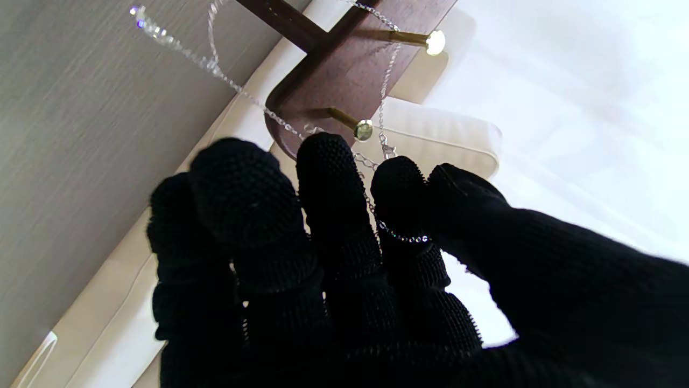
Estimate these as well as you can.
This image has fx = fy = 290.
- depth of the brass pegs at (363, 130)
- Around 14.1 centimeters.
- depth of point (477, 219)
- Around 7.3 centimeters.
- depth of point (251, 126)
- Around 33.1 centimeters.
